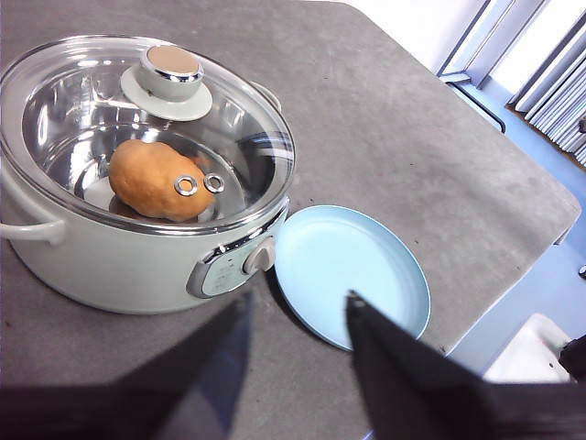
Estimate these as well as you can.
The steamer sits 21.6 centimetres from the gripper's fingertips.
The remaining forward travel before the fingers are even with the orange-brown potato is 22.5 centimetres.
Relative to the jaws, the side-to-side position of the orange-brown potato is 11.9 centimetres to the left.
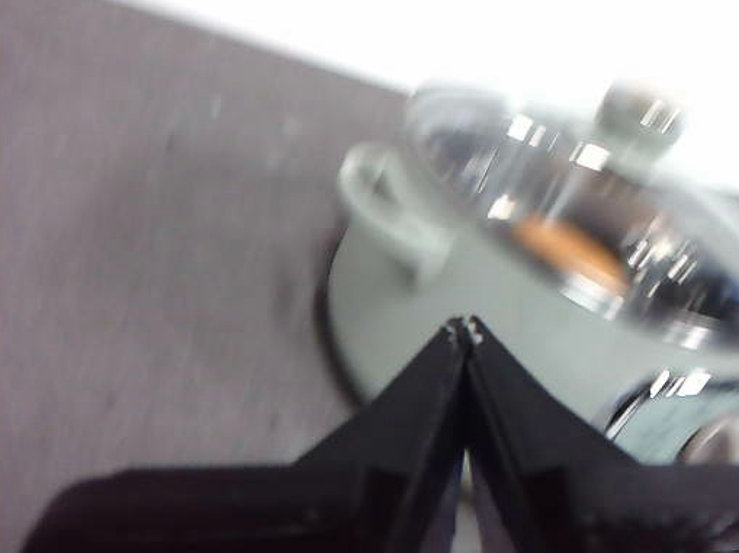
The potato near <569, 250> sits 23.9 centimetres from the gripper's fingertips.
The remaining forward travel before the fingers are even with the steamer near <497, 292> is 13.5 centimetres.
Relative to the jaws, the side-to-side position of the steamer near <497, 292> is 1.5 centimetres to the right.
